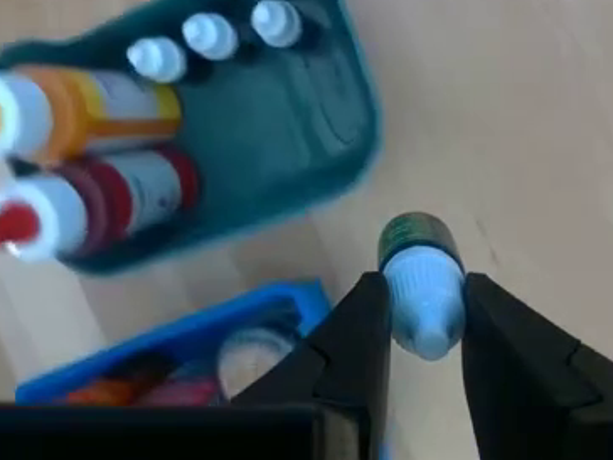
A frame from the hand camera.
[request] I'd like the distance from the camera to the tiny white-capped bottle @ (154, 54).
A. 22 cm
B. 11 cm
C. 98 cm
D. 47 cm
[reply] A.
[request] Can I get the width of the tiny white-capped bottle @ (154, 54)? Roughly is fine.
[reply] 2 cm
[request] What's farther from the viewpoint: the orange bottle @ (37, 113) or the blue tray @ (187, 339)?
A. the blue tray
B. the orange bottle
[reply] A.
